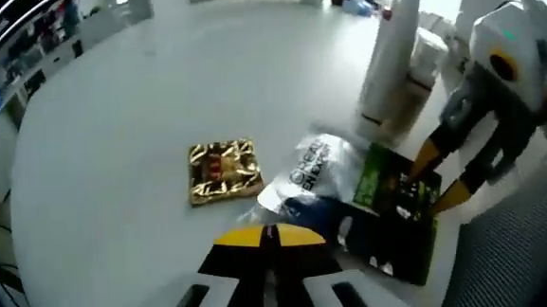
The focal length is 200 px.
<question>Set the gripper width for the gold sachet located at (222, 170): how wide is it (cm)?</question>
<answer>Probably around 6.1 cm.</answer>
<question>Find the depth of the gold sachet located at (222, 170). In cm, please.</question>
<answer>Roughly 17.0 cm.</answer>
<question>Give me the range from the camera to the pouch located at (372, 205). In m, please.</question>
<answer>Roughly 0.140 m.</answer>
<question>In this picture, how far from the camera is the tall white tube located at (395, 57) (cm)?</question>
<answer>Somewhere near 11.8 cm.</answer>
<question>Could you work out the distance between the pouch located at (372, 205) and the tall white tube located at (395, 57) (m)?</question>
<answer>They're about 0.118 m apart.</answer>
